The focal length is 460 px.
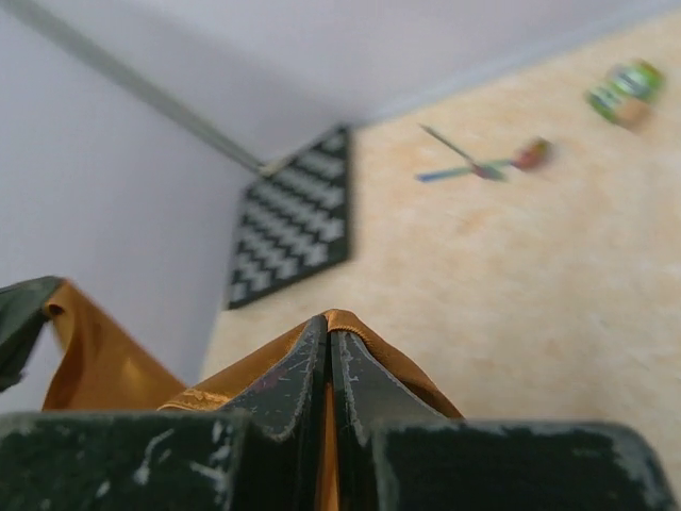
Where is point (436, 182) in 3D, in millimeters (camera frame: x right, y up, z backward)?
(147, 111, -703)

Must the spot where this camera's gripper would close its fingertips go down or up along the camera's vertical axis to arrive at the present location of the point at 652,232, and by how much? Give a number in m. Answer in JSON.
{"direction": "up", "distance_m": 0.045}

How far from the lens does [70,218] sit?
2.700ft

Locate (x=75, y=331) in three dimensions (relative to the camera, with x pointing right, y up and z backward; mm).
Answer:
(-196, -56, -338)

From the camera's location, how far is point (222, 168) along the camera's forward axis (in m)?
1.075

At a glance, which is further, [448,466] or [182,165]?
[182,165]

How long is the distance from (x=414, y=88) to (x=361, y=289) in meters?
0.366

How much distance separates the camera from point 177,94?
0.964 meters

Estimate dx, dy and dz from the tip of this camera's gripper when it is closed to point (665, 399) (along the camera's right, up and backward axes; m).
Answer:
(0.293, -0.107, -0.254)

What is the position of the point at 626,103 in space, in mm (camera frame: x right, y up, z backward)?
(329, 174, -524)

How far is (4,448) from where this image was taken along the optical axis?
0.031 m

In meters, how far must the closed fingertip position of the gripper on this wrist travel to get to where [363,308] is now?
0.551

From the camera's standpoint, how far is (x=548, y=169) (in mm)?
582

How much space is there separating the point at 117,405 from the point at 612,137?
0.585m

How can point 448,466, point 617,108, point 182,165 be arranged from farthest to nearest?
point 182,165
point 617,108
point 448,466

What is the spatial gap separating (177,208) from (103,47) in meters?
0.332

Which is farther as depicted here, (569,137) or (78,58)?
(78,58)

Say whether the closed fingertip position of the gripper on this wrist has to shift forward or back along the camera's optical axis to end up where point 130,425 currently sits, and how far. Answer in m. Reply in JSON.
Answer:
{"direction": "back", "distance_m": 0.117}

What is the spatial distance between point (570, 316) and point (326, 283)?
1.299ft

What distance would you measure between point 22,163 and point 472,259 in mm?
753

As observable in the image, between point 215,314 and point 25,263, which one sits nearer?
point 25,263

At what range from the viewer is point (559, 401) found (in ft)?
1.511

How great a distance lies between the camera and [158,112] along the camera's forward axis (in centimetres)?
96.9

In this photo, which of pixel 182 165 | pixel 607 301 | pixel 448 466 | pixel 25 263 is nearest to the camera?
pixel 448 466

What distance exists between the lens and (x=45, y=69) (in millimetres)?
823

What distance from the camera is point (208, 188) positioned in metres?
1.039

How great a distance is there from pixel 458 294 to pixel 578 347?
162mm
